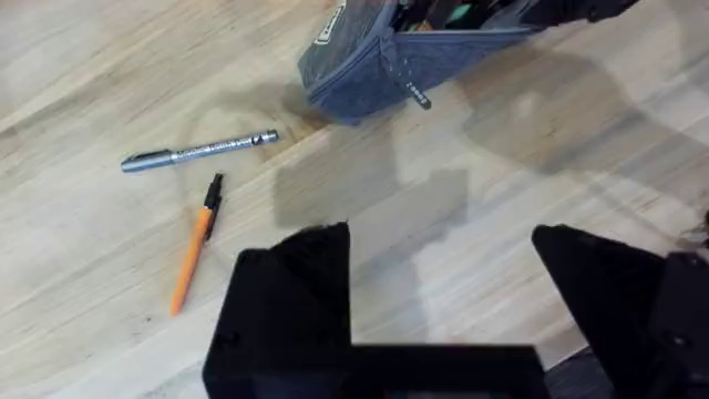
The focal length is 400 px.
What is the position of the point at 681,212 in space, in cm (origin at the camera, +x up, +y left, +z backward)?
(-1.0, -36.6, -44.6)

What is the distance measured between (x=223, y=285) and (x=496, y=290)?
28.6cm

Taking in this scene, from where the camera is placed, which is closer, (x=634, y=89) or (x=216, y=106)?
(x=216, y=106)

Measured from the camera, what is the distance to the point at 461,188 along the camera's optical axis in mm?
413

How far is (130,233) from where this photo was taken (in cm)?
38.2

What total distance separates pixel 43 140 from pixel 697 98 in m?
0.65

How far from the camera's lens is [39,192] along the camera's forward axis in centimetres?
36.8

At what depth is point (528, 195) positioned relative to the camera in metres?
0.42

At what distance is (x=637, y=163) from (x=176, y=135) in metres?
0.47

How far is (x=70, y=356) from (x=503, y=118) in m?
0.49

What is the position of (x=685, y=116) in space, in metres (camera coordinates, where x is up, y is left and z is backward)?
(0.092, -0.355, -0.429)

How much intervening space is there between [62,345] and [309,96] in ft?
1.11

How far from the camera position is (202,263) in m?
0.39

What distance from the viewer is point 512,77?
401mm

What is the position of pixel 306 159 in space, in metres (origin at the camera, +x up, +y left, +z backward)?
(0.043, 0.044, -0.390)

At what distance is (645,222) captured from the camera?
17.44 inches

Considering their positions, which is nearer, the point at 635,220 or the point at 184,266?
the point at 184,266

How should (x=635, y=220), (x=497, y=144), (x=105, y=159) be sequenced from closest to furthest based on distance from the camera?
(x=105, y=159)
(x=497, y=144)
(x=635, y=220)

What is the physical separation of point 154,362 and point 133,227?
139 mm

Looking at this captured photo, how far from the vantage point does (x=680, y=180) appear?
0.44 metres

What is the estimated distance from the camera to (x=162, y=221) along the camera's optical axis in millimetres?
383

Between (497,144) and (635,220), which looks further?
(635,220)

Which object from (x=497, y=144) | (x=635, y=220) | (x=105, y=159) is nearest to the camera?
(x=105, y=159)
